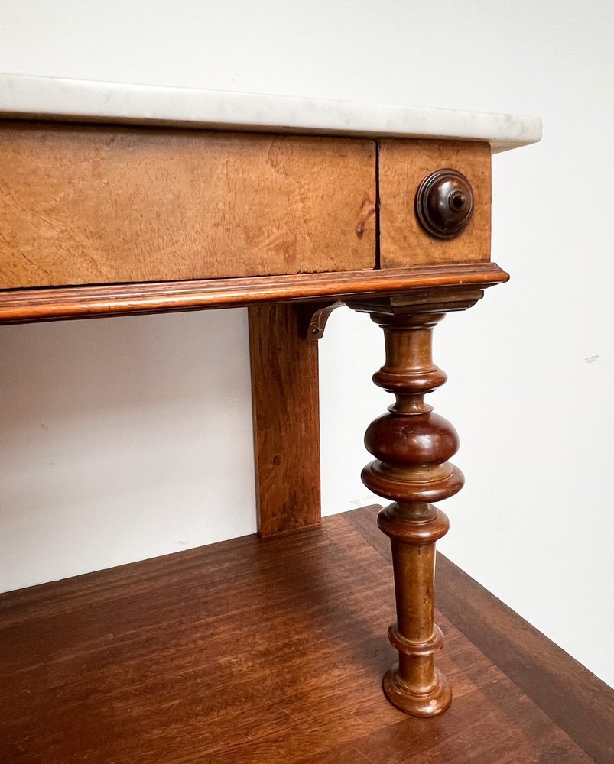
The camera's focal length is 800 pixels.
To grasp the turned knob at [444, 203], the gripper must open about 6.0cm.
From the image, the width of the tapered leg shaft is estimated at 7.8cm.
When the vertical wooden support board and the tapered leg shaft are compared by camera distance, the farther is the vertical wooden support board.
From the lens, the turned knob at [444, 203] is about 67.8cm away.
